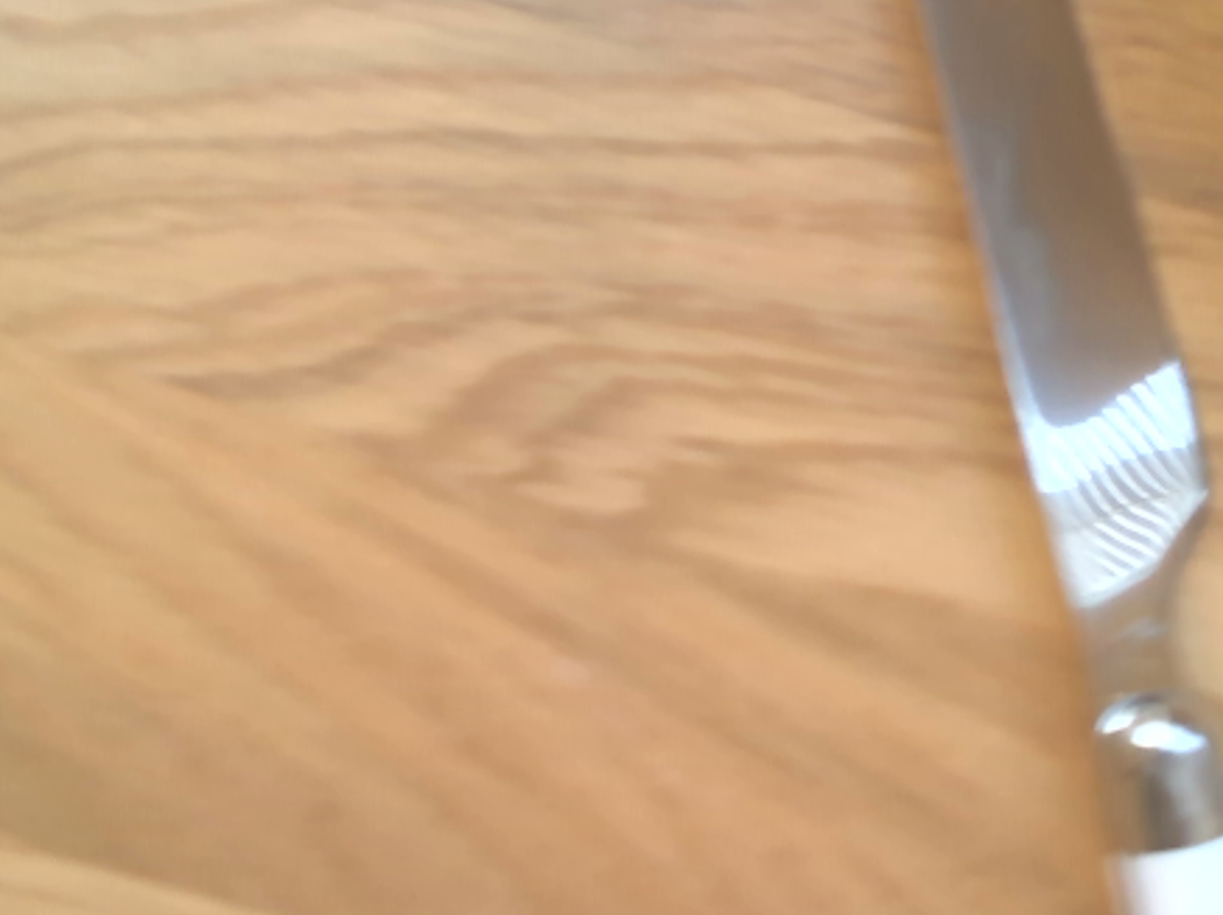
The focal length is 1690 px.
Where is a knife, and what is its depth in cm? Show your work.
Position in the image: (1095, 381)
Edges: (1023, 438), (1189, 401)
Size in pixels = sqrt((1189 - 1023)^2 + (438 - 401)^2) = 170 px
Real size: about 1.8 cm
Depth = focal length * real size / size in pixels = 1690 * 1.8 / 170 = 17.9 cm
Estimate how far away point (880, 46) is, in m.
0.179
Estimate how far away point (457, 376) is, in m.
0.179
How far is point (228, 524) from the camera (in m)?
0.179
